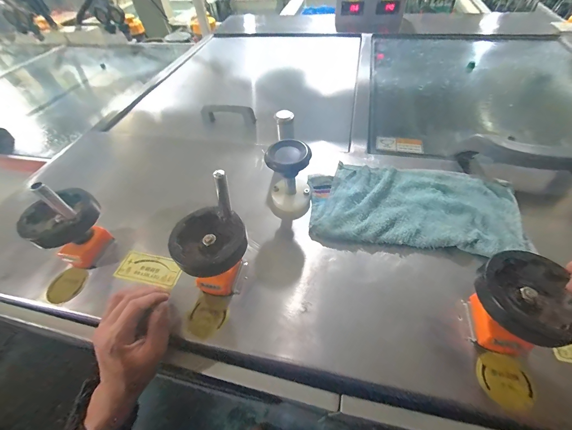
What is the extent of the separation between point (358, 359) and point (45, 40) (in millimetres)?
2172

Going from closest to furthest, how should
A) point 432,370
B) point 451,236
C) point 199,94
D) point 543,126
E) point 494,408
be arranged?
point 494,408
point 432,370
point 451,236
point 543,126
point 199,94

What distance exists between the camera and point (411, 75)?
31.16 inches

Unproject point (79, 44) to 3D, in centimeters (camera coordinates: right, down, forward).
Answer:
(-111.3, -91.7, 137.8)

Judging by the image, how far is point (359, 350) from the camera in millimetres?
377

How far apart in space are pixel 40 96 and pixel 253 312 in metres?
1.506

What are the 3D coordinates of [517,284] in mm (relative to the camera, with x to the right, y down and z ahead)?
(266, 80, 295)

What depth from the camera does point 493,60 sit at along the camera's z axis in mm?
807

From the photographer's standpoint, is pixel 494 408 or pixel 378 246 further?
pixel 378 246

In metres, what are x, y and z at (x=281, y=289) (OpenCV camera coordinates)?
(-0.007, 0.117, 0.400)

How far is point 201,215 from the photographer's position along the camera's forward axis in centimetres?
35.8

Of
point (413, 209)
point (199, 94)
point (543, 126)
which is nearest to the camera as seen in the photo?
point (413, 209)

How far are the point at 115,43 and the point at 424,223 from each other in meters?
1.653

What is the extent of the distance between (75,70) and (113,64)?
11.03 inches

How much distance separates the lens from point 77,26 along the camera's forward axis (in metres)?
1.330

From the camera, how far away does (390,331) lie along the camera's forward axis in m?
0.376

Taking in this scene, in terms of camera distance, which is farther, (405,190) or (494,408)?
(405,190)

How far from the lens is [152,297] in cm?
34.0

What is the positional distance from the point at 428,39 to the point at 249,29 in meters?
1.095

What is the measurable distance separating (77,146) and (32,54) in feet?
3.525

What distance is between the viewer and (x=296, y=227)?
0.447 metres

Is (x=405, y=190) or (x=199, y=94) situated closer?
(x=405, y=190)

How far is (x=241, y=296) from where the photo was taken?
382mm
